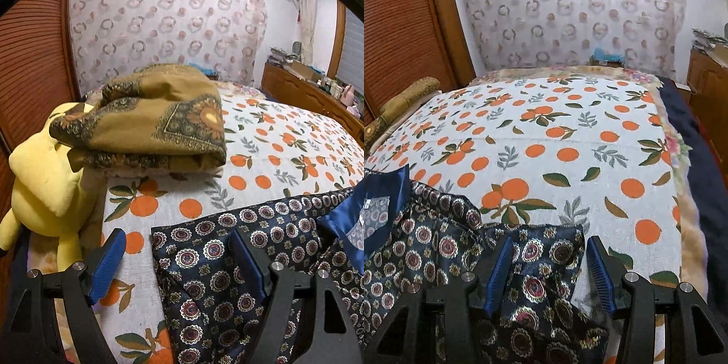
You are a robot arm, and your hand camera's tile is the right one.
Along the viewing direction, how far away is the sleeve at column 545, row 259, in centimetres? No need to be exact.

11

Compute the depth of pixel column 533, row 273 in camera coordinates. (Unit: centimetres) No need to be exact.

11

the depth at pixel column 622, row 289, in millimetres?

67

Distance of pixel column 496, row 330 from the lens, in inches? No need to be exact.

3

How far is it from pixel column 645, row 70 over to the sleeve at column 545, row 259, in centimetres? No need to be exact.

198

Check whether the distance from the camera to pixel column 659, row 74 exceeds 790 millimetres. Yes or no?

yes

